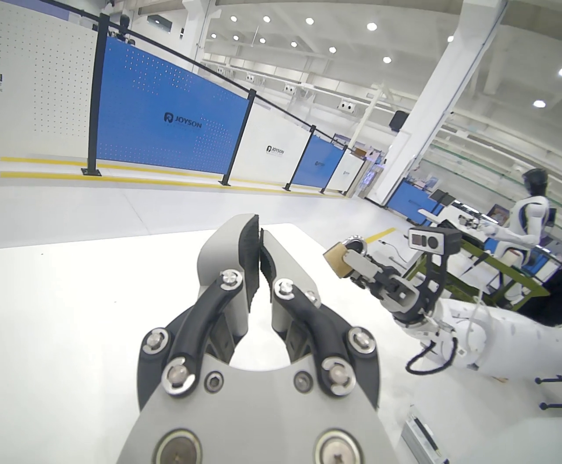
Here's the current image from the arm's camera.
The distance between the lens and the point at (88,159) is 165.5 centimetres.
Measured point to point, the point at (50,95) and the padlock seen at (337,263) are 211.7 centimetres apart.
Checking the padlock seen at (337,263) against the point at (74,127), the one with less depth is the padlock seen at (337,263).
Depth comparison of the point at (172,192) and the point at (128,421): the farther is the point at (172,192).
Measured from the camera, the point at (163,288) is 38.5 centimetres away.
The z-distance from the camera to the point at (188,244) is 52.0 centimetres.
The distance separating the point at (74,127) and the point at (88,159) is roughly 25.6 centimetres.
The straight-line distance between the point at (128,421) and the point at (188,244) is 35.8 centimetres.
